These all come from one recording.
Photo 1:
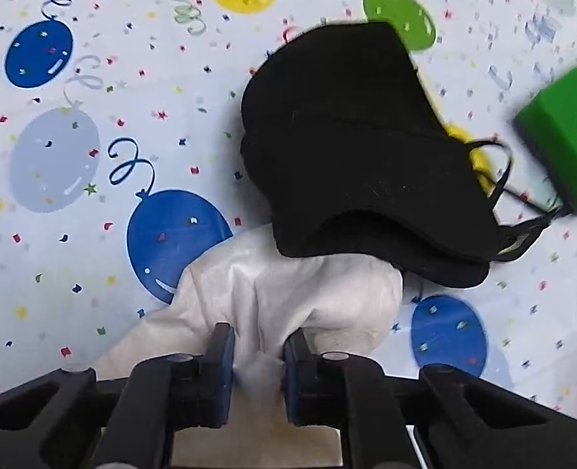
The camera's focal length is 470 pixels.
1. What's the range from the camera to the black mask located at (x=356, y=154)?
18.5 cm.
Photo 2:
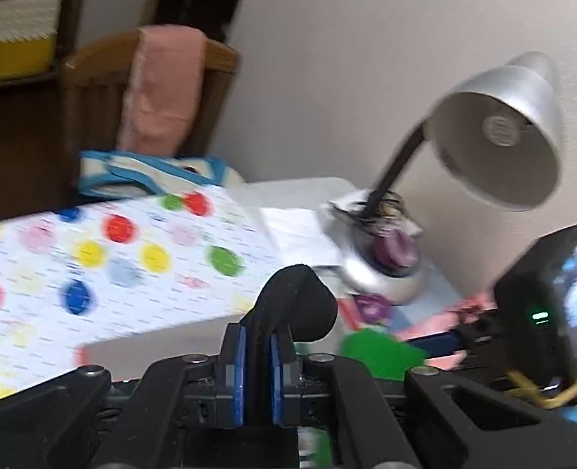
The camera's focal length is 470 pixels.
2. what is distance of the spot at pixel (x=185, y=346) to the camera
43.3 cm.
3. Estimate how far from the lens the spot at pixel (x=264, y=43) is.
102.5 cm.
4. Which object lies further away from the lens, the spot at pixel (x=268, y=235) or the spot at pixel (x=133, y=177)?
The spot at pixel (x=133, y=177).
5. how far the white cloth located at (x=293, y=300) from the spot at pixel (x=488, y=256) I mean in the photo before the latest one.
9.3 cm.
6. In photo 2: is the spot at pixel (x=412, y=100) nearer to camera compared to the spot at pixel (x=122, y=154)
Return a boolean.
True
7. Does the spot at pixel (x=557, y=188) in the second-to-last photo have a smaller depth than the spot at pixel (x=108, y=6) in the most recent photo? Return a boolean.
True
